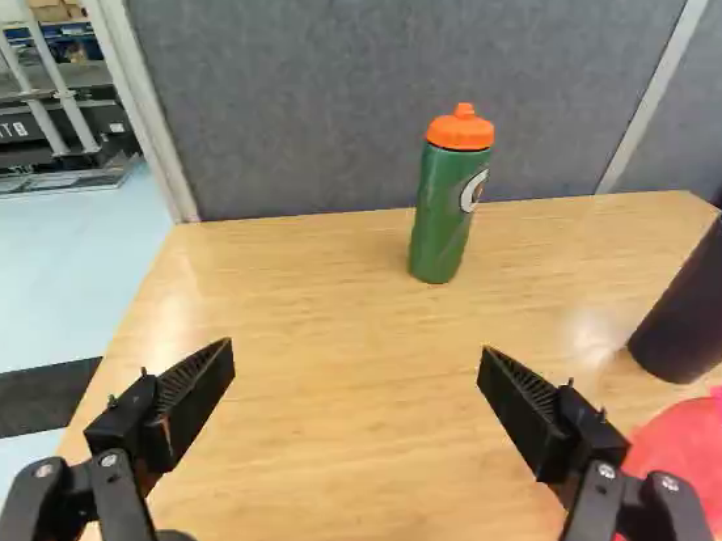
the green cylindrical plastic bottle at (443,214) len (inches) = 9
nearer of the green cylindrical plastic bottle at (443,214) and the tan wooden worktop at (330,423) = tan wooden worktop
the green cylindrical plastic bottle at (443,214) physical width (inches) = 3
